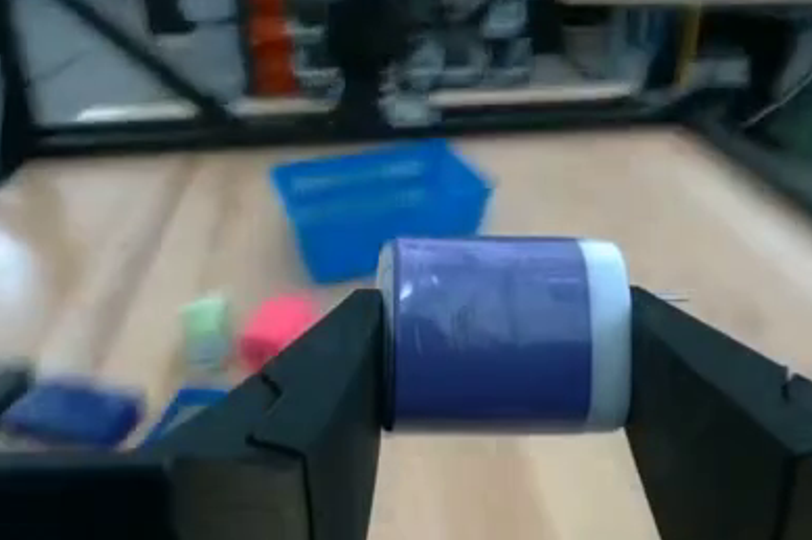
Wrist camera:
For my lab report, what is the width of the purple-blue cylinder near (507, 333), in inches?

approx. 1.3 inches

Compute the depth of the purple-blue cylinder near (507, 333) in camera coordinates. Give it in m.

approx. 0.089 meters

